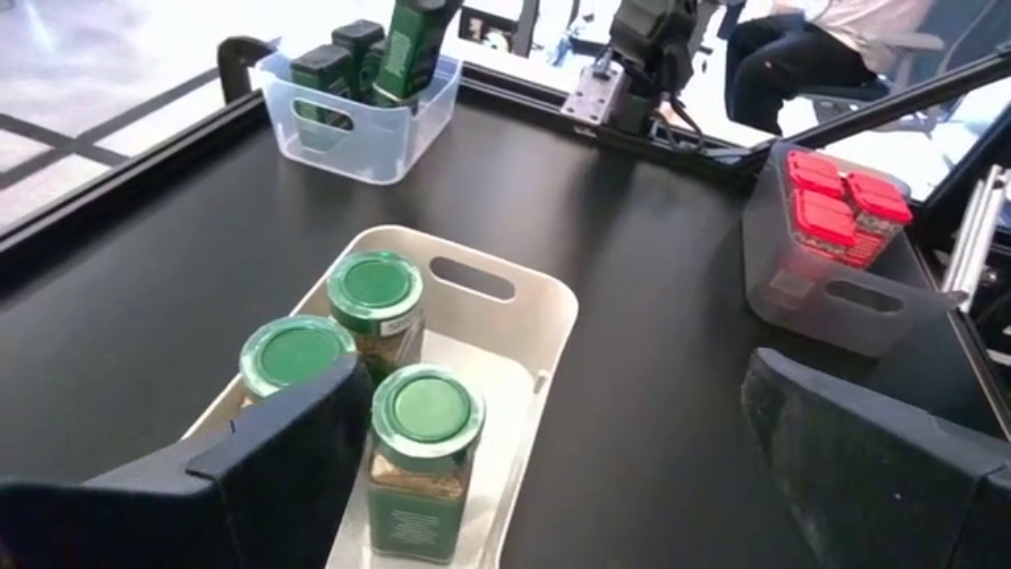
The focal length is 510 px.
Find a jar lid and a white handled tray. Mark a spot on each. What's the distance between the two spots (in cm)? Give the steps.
Jar lid: pixel (296, 345), depth ≈ 20.7 cm
White handled tray: pixel (496, 339), depth ≈ 34.8 cm
Gap in the image plane ≈ 7.8 cm
Depth gap = 34.8 - 20.7 = 14.1 cm
Distance = sqrt(gap in the image plane^2 + depth gap^2) = sqrt(7.8^2 + 14.1^2) = 16.1 cm
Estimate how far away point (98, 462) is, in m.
0.271
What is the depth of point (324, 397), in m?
0.082
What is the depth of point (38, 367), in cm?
30.2
